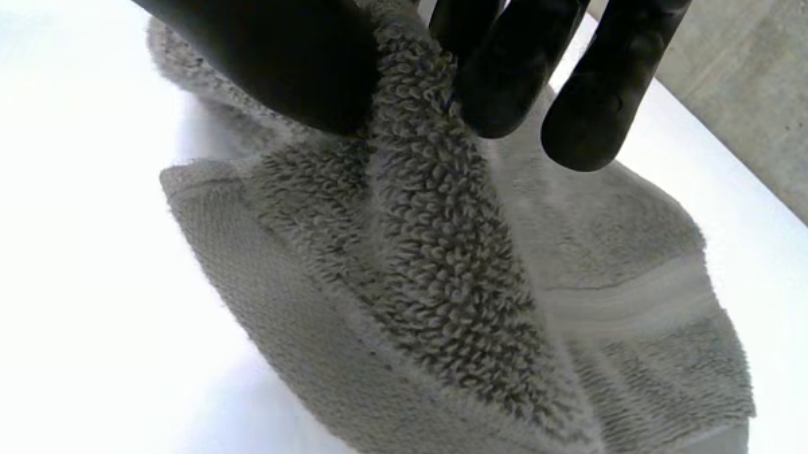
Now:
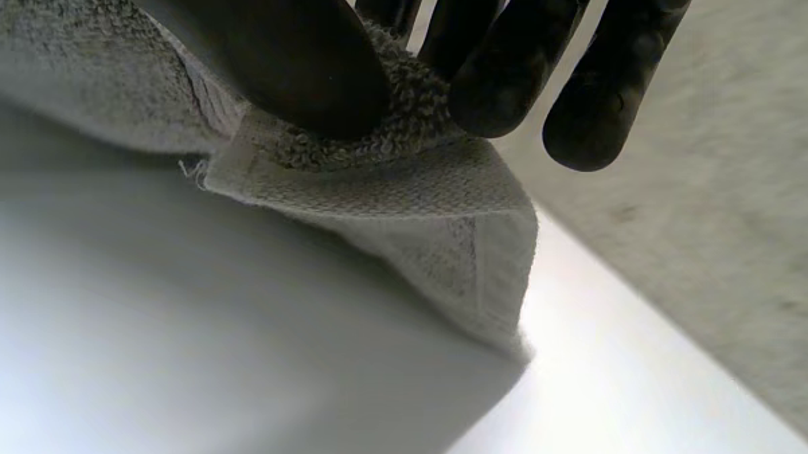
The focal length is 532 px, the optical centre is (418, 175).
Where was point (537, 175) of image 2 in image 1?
[754, 129]
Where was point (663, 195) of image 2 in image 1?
out of view
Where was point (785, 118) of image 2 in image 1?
out of view
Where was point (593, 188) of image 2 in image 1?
out of view
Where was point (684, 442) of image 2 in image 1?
out of view
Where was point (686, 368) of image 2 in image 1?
out of view
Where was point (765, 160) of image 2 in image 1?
out of view
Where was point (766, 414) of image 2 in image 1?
out of view
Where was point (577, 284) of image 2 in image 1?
[789, 279]
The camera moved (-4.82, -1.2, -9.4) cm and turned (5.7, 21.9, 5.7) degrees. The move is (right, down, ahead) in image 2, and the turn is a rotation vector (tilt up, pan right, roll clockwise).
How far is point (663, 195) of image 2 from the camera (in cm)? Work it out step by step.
Same point in image 1: out of view, so can't triangulate
Depth ≈ 66.5 cm
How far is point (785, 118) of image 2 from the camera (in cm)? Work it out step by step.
Same point in image 1: out of view, so can't triangulate
Depth ≈ 59.0 cm
